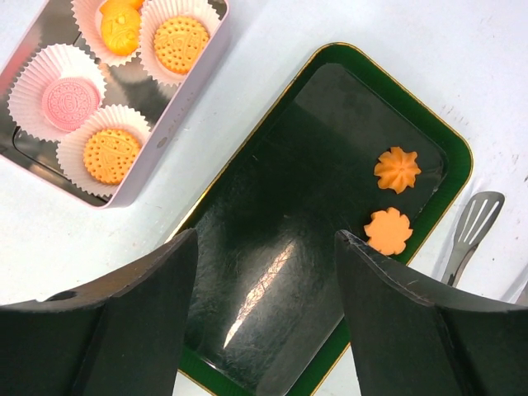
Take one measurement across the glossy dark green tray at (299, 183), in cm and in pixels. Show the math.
Actual size ≈ 31.2 cm
Opposite edges: (194, 380), (406, 92)
Apparent size = √((406 − 194)² + (380 − 92)²) = 358 px
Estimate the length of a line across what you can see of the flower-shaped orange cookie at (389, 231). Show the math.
Actual size ≈ 3.5 cm
Opposite edges: (372, 221), (405, 241)
Apparent size = √((405 − 372)² + (241 − 221)²) = 39 px
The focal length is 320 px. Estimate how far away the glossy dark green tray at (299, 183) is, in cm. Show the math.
Distance = focal length × actual size ÷ apparent size = 320 × 31.2 ÷ 358 = 27.9 cm
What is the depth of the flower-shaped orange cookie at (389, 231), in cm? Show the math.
Distance = focal length × actual size ÷ apparent size = 320 × 3.5 ÷ 39 = 28.7 cm
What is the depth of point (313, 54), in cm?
27.8
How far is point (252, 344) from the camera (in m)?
0.292
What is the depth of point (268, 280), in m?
0.294
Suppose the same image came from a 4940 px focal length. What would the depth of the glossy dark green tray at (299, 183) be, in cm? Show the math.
Distance = focal length × actual size ÷ apparent size = 4940 × 31.2 ÷ 358 = 430.5 cm
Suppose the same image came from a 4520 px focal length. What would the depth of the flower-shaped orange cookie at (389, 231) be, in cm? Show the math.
Distance = focal length × actual size ÷ apparent size = 4520 × 3.5 ÷ 39 = 405.6 cm
